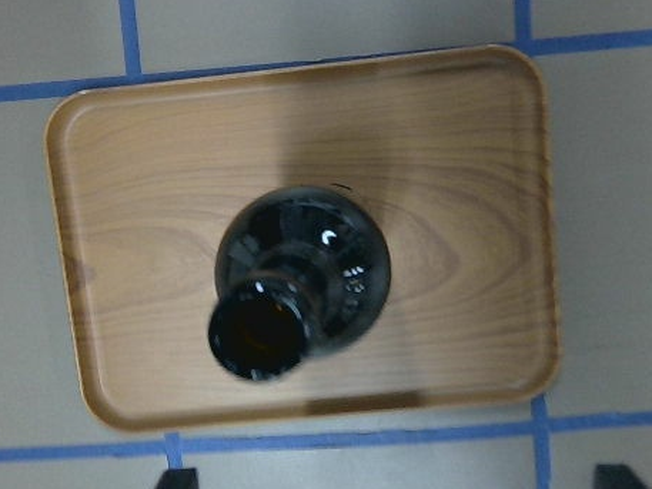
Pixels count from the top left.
Q: Tell me the distance from the camera to the spot at (317, 385). Reply in plain English.
A: It's 43.4 centimeters away.
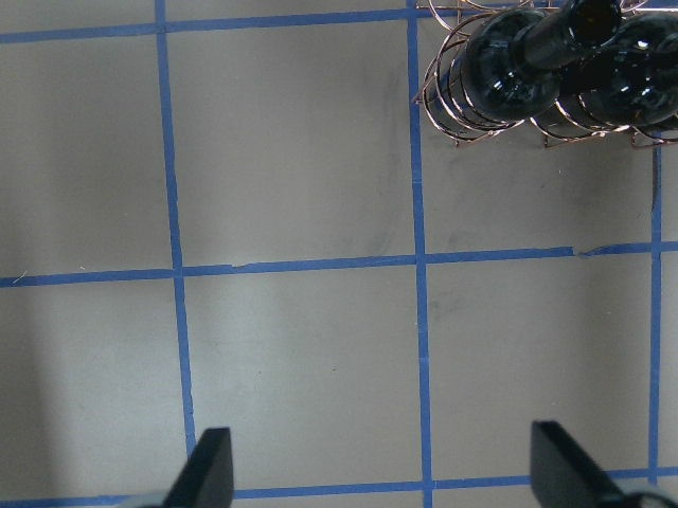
Q: Tell me the distance from the camera to the spot at (619, 241). Reply in plain English.
A: It's 49.6 centimeters away.
